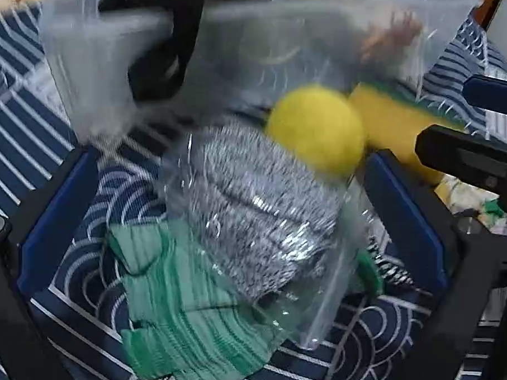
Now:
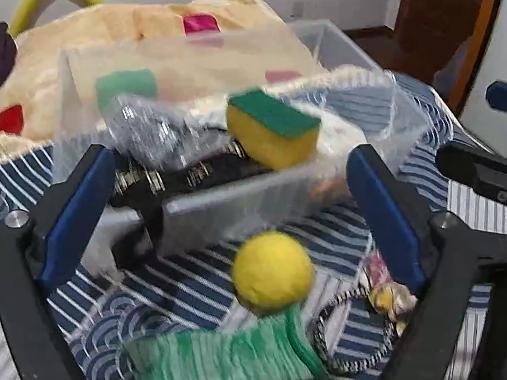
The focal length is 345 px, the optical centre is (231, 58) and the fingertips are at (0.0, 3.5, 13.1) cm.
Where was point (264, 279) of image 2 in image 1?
[307, 136]
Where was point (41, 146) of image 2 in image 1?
[36, 6]
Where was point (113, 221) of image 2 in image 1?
[134, 25]
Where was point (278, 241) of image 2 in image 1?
[322, 97]
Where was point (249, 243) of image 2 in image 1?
[286, 97]
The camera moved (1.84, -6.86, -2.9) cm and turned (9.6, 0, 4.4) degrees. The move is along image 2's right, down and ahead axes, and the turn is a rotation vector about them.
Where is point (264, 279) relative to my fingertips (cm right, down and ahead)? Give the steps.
In image 1: (307, 136)
Lens distortion: too large to triangulate
Estimated depth ≈ 16.5 cm
Right of the camera ≈ 1.9 cm
Down from the camera ≈ 12.5 cm
From the fingertips = (right, down, depth) - fingertips = (1.9, 12.5, 16.5) - (0.0, 3.5, 13.1) = (1.9, 9.0, 3.4) cm
If I closed now, would that point be between the fingertips? no
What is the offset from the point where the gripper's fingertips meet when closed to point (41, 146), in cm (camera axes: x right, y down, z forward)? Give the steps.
In image 1: (36, 6)
Lens distortion: too large to triangulate
Estimated depth ≈ 26.2 cm
Right of the camera ≈ -16.7 cm
Down from the camera ≈ 7.7 cm
From the fingertips = (right, down, depth) - fingertips = (-16.7, 7.7, 26.2) - (0.0, 3.5, 13.1) = (-16.7, 4.2, 13.1) cm
If I closed now, would that point be between the fingertips? no
